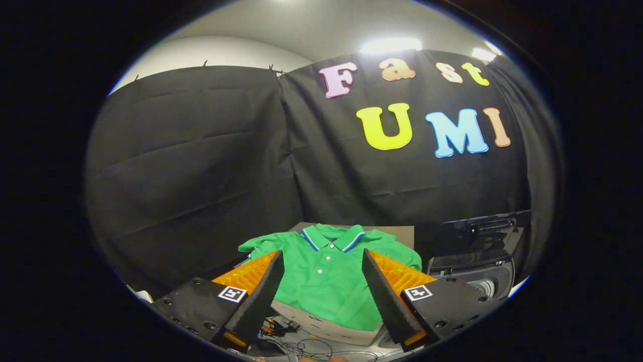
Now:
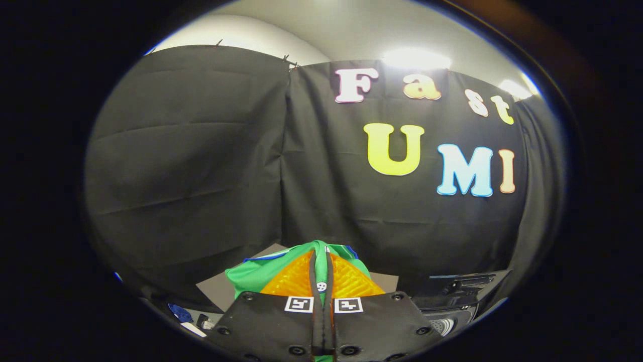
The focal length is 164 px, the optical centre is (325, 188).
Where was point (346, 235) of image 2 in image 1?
[364, 213]
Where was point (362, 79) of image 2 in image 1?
[344, 73]
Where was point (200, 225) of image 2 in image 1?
[229, 225]
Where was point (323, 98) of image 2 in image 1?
[314, 96]
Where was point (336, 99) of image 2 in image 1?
[326, 95]
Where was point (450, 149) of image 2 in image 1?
[436, 116]
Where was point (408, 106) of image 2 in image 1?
[390, 88]
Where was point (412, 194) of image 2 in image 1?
[414, 163]
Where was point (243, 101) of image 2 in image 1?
[244, 111]
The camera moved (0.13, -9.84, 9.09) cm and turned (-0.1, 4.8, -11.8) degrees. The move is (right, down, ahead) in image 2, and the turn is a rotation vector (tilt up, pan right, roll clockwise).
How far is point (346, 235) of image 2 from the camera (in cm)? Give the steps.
Same point in image 1: (364, 213)
Lens distortion: too large to triangulate
Estimated depth ≈ 93.9 cm
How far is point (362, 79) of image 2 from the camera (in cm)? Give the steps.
Same point in image 1: (344, 73)
Lens distortion: too large to triangulate
Estimated depth ≈ 78.6 cm
